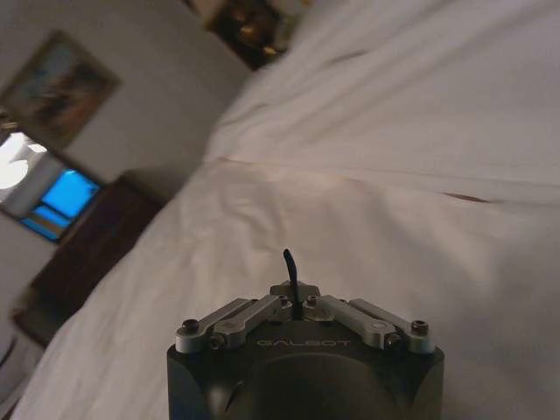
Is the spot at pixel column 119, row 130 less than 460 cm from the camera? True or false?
True
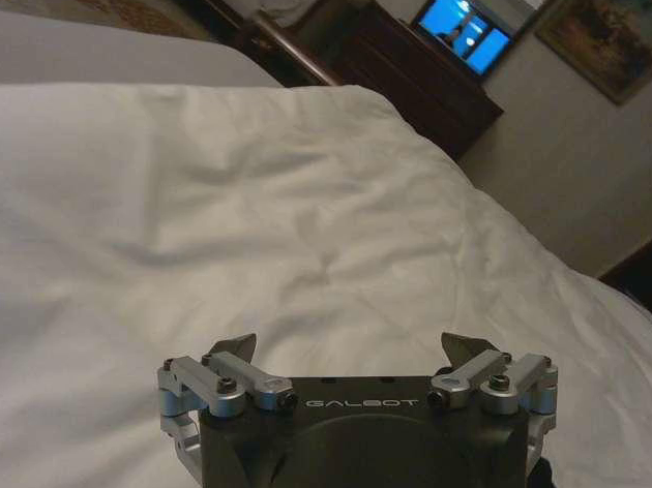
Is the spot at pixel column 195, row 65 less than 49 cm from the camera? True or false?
False
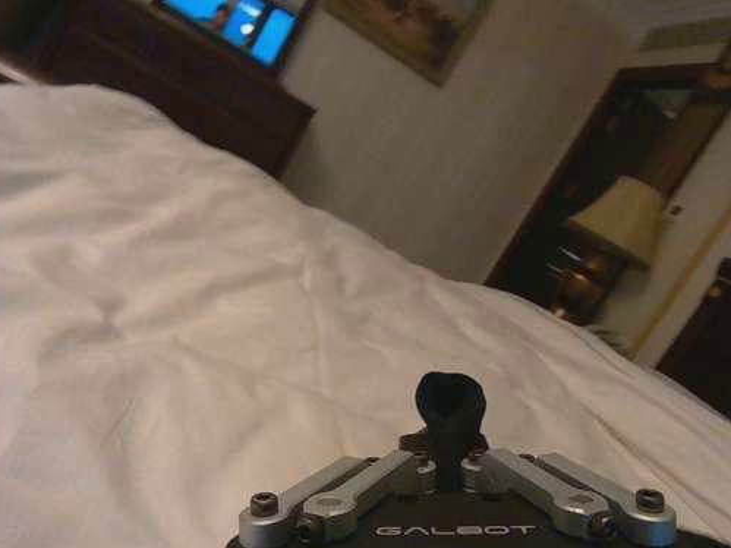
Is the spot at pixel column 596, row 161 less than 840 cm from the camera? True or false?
True
